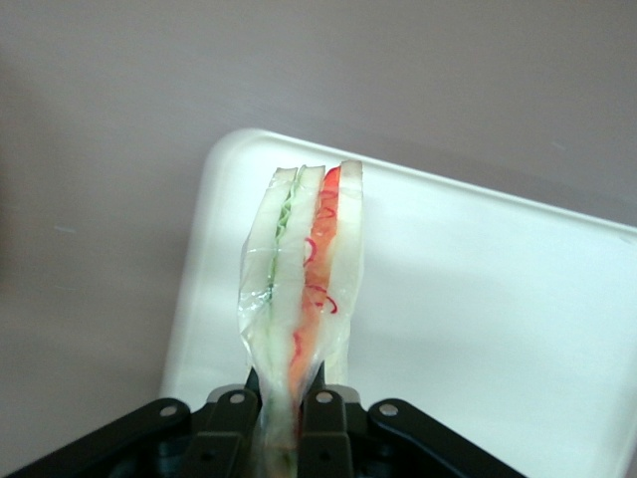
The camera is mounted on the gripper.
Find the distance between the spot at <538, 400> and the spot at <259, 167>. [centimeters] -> Approximately 28.7 centimetres.
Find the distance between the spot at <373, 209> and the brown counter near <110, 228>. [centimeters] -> Approximately 18.7 centimetres.
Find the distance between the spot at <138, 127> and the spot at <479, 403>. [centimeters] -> Approximately 32.9 centimetres.
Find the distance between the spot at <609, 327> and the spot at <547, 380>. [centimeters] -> Approximately 6.4 centimetres.
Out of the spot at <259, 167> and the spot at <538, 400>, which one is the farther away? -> The spot at <538, 400>.
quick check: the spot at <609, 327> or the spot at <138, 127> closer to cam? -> The spot at <138, 127>.
